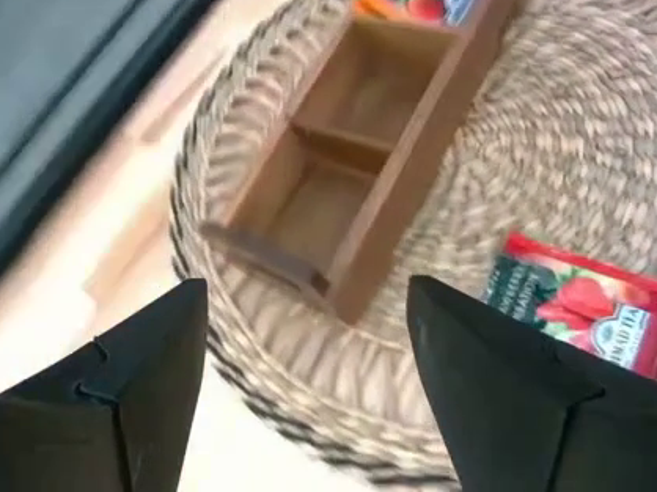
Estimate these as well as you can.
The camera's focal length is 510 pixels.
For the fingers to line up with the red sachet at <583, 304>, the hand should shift 5 inches right.
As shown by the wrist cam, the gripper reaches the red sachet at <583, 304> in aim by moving down.
